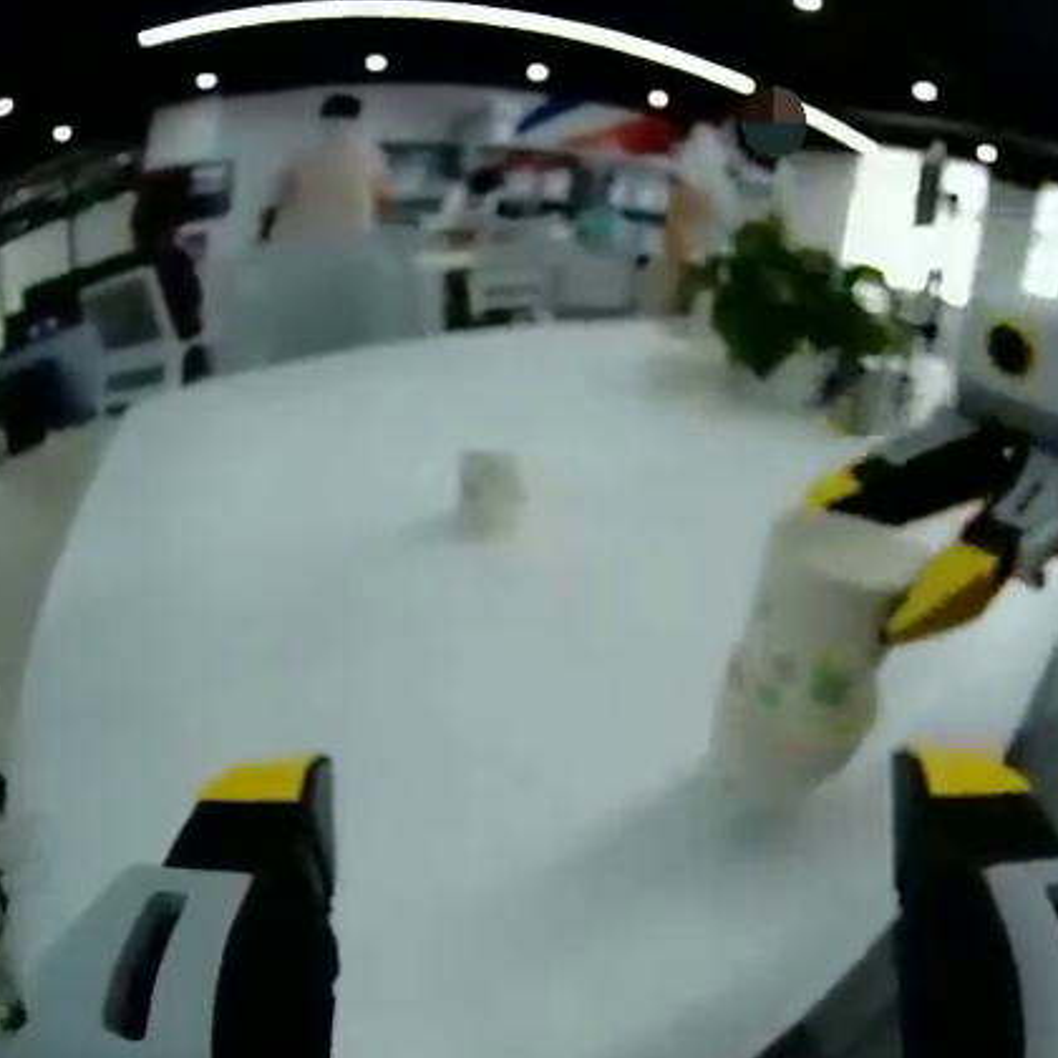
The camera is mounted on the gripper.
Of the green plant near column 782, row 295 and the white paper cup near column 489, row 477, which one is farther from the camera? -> green plant
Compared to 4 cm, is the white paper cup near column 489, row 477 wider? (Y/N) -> Y
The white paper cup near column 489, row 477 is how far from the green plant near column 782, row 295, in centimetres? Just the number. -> 52.3
